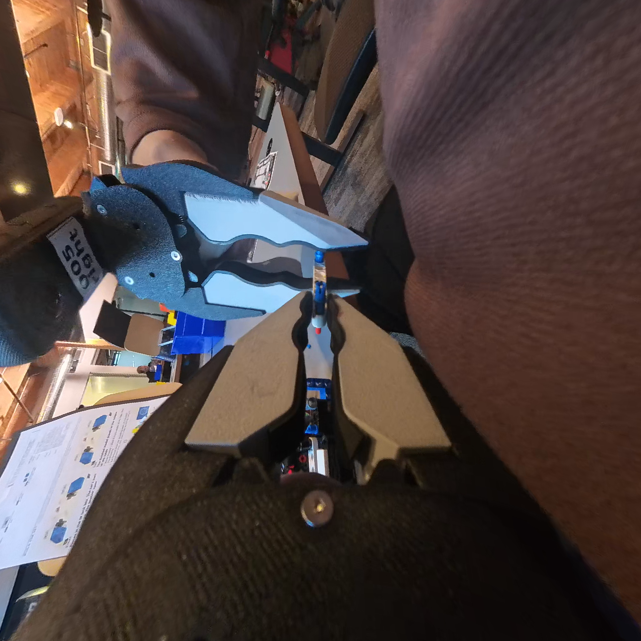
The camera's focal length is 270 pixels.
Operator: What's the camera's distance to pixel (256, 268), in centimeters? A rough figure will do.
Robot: roughly 19 centimeters
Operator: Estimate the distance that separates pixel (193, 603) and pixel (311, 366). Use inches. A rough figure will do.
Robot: roughly 8 inches
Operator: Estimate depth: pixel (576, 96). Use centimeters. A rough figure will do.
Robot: roughly 4 centimeters
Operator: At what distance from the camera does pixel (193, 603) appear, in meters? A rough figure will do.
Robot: roughly 0.04 meters
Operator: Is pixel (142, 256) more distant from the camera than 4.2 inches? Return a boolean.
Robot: true
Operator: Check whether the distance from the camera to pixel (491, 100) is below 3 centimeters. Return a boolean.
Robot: false
